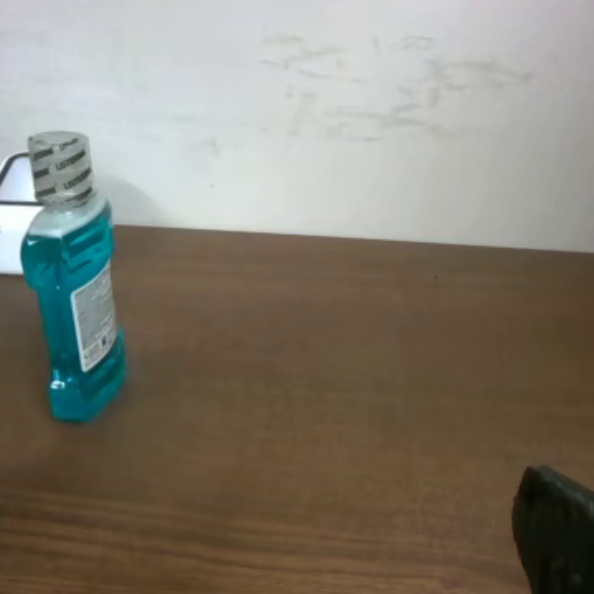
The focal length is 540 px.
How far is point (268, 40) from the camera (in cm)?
53.1
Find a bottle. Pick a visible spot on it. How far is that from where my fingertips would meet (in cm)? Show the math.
Where the fingertips would meet: pixel (251, 492), depth ≈ 9.5 cm
Bottle: pixel (68, 245), depth ≈ 28.7 cm
Forward = object depth - fingertip depth = 28.7 - 9.5 = 19.2 cm
Right of the fingertips ≈ -9.8 cm
Down from the fingertips ≈ -6.2 cm
Total distance = √(forward² + right² + down²) = √(19.2² + (-9.8)² + (-6.2)²) = 22.4 cm
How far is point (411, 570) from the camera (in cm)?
26.6
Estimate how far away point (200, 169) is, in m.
0.602
